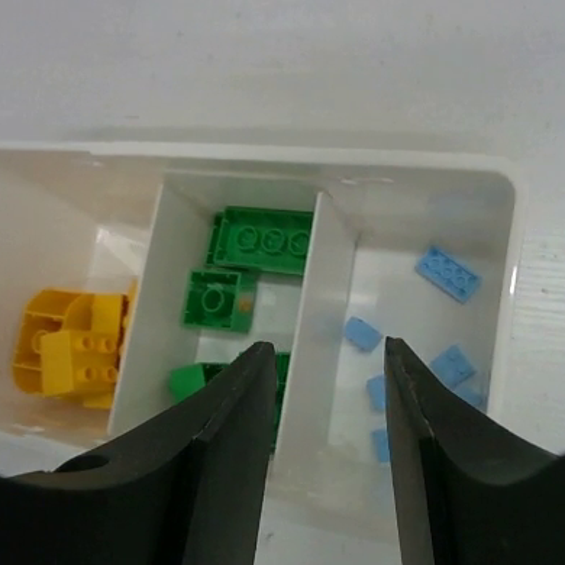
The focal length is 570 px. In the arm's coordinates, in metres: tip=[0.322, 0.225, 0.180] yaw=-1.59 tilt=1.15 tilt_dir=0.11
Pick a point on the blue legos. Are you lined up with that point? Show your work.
Blue legos: pixel (448, 273)
Going straight down, the gripper lands at: (430, 390)
Offset right in the picture ≈ 0.014 m
Offset up in the picture ≈ 0.058 m
Picture right, in the arm's axes = (cos(yaw), sin(yaw)) = (cos(-1.59), sin(-1.59)) = (-0.019, -1.000)
Picture up, in the arm's axes = (-sin(yaw), cos(yaw)) = (1.000, -0.019)
Move = offset right * picture right + offset up * picture up = 0.014 * (-0.019, -1.000) + 0.058 * (1.000, -0.019) = (0.058, -0.015) m
Goal = tip + move = (0.322, 0.225) + (0.058, -0.015) = (0.380, 0.210) m
Distance to move = sqrt(0.058^2 + (-0.015)^2) = 0.060 m
Lined up (within 0.02 m)? 0.060 >= 0.02, so no
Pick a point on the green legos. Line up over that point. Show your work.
Green legos: pixel (260, 239)
Going straight down, the gripper lands at: (430, 390)
Offset right in the picture ≈ -0.082 m
Offset up in the picture ≈ 0.079 m
Picture right, in the arm's axes = (cos(yaw), sin(yaw)) = (cos(-1.59), sin(-1.59)) = (-0.019, -1.000)
Picture up, in the arm's axes = (-sin(yaw), cos(yaw)) = (1.000, -0.019)
Move = offset right * picture right + offset up * picture up = -0.082 * (-0.019, -1.000) + 0.079 * (1.000, -0.019) = (0.081, 0.080) m
Goal = tip + move = (0.322, 0.225) + (0.081, 0.080) = (0.403, 0.305) m
Distance to move = sqrt(0.081^2 + 0.080^2) = 0.114 m
Lined up before moving (within 0.02 m)? 0.114 >= 0.02, so no
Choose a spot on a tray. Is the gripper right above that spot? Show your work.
Tray: pixel (231, 157)
Going straight down, the gripper lands at: (430, 390)
Offset right in the picture ≈ -0.065 m
Offset up in the picture ≈ 0.095 m
Picture right, in the arm's axes = (cos(yaw), sin(yaw)) = (cos(-1.59), sin(-1.59)) = (-0.019, -1.000)
Picture up, in the arm's axes = (-sin(yaw), cos(yaw)) = (1.000, -0.019)
Move = offset right * picture right + offset up * picture up = -0.065 * (-0.019, -1.000) + 0.095 * (1.000, -0.019) = (0.096, 0.063) m
Goal = tip + move = (0.322, 0.225) + (0.096, 0.063) = (0.418, 0.288) m
Distance to move = sqrt(0.096^2 + 0.063^2) = 0.115 m
Lined up (within 0.02 m)? 0.115 >= 0.02, so no
